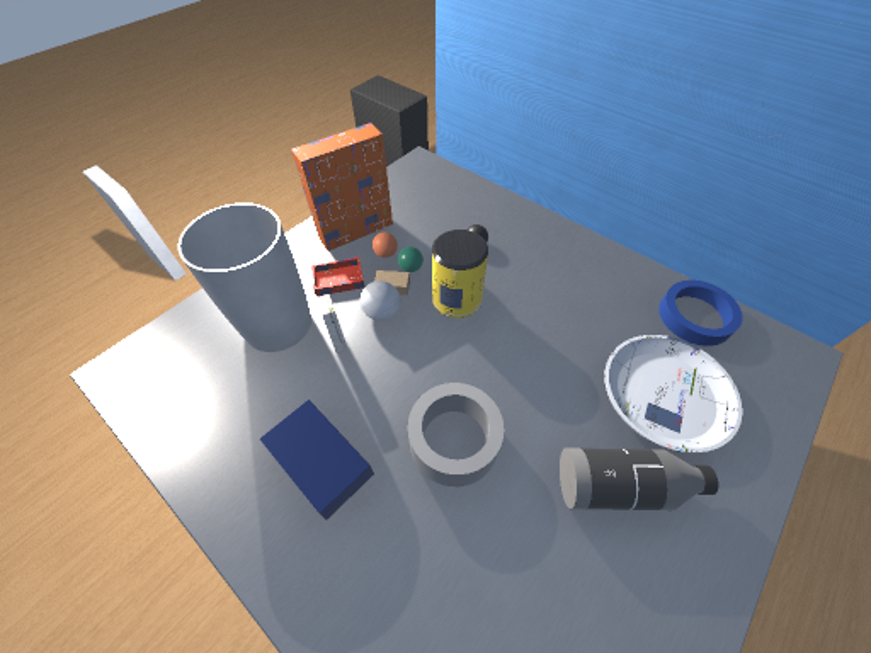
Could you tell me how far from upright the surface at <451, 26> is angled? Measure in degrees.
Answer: 0
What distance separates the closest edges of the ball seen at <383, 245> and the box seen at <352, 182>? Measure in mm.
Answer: 36
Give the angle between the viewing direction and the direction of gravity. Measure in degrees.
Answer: 35
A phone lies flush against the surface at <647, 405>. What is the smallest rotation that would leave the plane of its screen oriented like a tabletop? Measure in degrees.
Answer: 0
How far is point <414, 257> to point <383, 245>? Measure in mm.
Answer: 56
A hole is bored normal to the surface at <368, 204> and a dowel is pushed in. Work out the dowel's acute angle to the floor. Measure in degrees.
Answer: 0
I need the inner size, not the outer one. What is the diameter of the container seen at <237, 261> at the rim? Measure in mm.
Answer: 105
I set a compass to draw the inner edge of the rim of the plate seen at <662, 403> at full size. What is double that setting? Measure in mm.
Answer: 152
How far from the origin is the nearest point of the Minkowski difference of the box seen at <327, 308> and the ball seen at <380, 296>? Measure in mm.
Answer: 38
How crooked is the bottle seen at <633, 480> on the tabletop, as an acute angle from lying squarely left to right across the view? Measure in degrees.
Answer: 1
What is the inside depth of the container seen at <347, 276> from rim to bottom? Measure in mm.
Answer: 14
